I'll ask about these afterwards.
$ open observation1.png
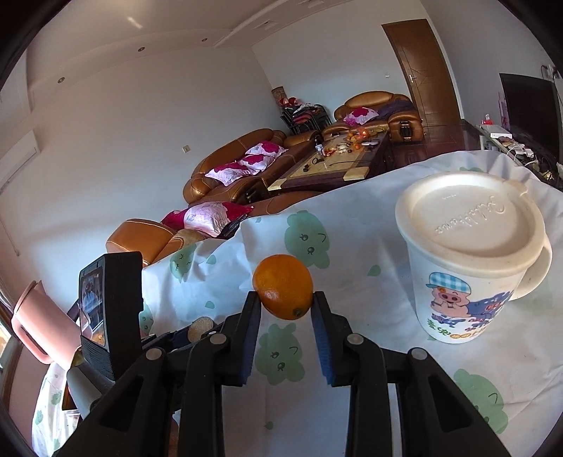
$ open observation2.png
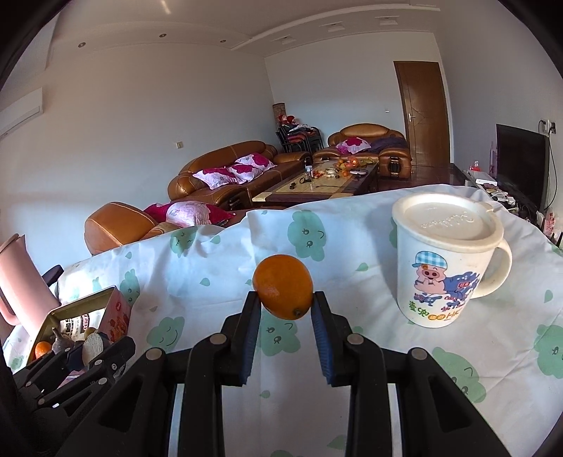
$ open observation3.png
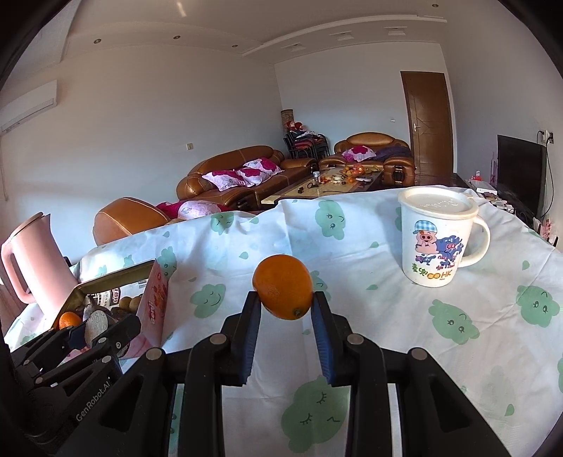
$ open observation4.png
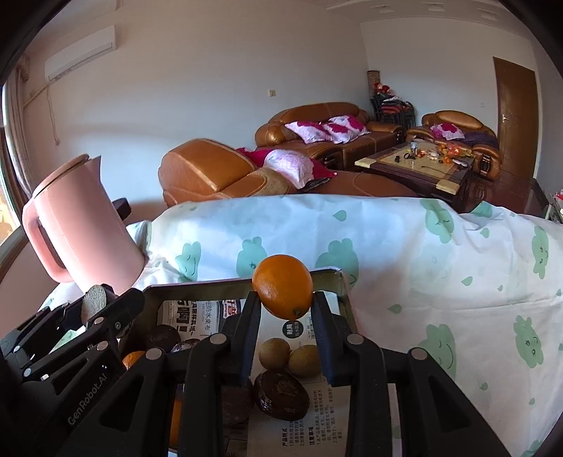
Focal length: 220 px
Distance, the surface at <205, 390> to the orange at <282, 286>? Best guess: 0.068 m.
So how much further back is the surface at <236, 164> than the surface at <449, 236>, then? 0.897 m more distance.
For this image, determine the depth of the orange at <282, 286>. Roughly 0.110 m from the viewpoint.
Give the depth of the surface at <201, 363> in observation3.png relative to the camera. Depth: 0.061 m.
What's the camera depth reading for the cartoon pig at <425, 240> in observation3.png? Depth: 0.186 m.
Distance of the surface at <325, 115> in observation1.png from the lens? 3.544 m, roughly.
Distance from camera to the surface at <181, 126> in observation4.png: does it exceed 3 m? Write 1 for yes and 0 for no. 0
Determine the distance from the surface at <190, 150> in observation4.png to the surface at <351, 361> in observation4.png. The distance is about 1.303 m.
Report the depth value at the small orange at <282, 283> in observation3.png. I'd estimate 0.113 m.
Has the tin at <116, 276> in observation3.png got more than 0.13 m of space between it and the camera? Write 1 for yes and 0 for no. 1
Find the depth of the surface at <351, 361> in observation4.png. Around 0.066 m.
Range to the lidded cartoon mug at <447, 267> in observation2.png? About 0.114 m.
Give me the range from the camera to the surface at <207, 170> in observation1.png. 2.463 m or so.
